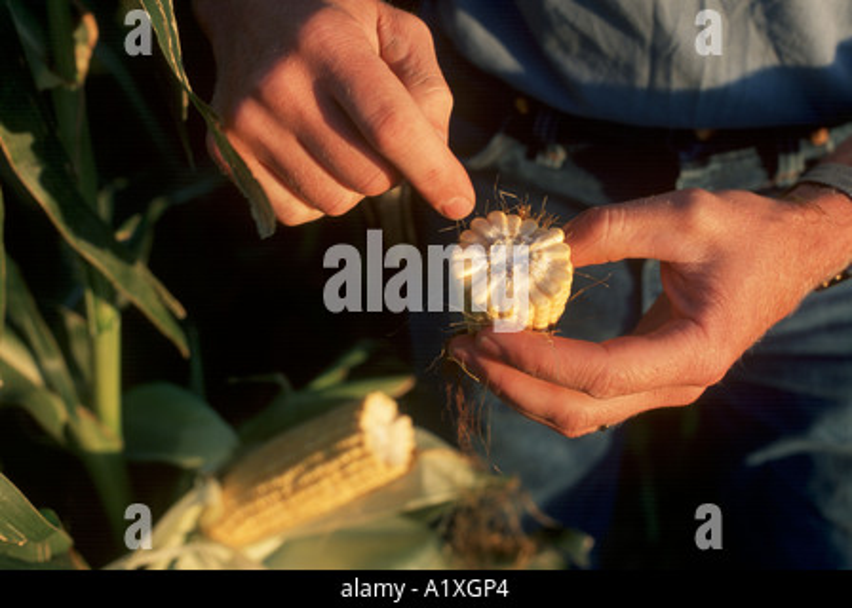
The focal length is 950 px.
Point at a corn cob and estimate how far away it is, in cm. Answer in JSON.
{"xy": [312, 470], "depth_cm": 42.3}
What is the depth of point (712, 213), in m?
0.319
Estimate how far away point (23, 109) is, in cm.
33.1
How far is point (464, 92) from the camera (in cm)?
39.9
